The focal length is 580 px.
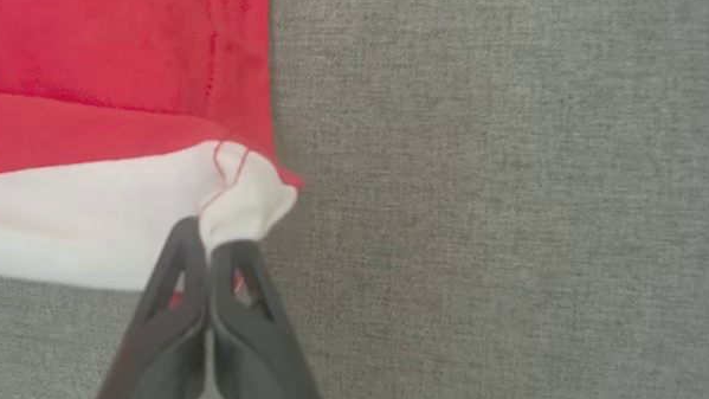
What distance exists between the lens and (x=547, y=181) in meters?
0.168

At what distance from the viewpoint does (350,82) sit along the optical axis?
0.554 feet

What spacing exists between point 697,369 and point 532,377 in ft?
0.134

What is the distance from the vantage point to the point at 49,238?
0.517 ft

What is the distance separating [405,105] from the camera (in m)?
0.169

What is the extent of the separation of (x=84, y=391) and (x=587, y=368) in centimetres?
14.3

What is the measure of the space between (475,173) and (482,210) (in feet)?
0.033

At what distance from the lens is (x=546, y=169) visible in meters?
0.169

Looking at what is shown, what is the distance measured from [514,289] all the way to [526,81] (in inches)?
2.21

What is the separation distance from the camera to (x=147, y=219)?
15.4 cm

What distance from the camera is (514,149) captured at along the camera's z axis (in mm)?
169

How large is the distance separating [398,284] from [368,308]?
0.010 meters

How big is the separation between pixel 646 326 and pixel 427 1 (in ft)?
0.342

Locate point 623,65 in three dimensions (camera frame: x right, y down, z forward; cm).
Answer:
(6.9, -3.5, 17.1)

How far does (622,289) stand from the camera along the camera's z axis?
16.7cm

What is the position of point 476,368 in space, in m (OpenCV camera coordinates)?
(0.033, 0.046, 0.167)

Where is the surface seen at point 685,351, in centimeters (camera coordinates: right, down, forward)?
(8.4, 3.9, 16.7)

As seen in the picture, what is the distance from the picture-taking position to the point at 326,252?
166mm
